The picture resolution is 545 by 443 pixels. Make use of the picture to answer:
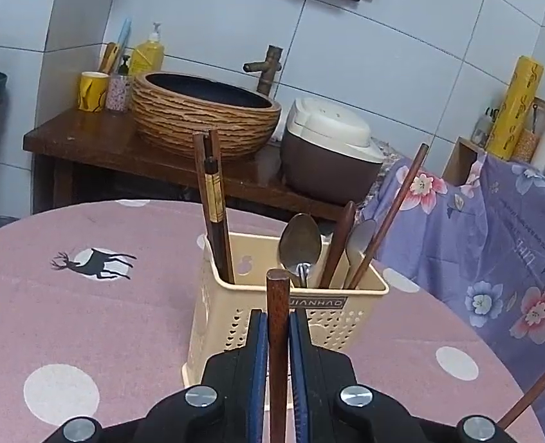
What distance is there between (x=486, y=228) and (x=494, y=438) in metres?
1.13

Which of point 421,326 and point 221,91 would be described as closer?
point 421,326

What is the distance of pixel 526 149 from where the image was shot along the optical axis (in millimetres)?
1100

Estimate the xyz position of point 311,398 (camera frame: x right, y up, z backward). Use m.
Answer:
(0.008, -0.039, -0.081)

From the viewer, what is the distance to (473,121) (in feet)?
4.32

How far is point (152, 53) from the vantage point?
1.07m

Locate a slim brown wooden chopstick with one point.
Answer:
(278, 406)

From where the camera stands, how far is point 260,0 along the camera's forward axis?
1089mm

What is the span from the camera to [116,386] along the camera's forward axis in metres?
0.32

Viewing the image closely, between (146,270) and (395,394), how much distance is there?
1.125ft

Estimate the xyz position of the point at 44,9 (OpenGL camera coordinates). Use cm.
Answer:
(-52.0, 47.7, -69.1)

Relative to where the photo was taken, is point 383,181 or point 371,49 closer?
point 383,181

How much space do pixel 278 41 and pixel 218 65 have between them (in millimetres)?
206

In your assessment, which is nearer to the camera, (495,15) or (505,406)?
(505,406)

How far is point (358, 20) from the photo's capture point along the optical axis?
113.6 cm

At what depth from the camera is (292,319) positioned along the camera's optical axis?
116 mm

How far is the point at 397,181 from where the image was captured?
93.5cm

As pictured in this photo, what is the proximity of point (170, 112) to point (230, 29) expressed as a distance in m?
0.48
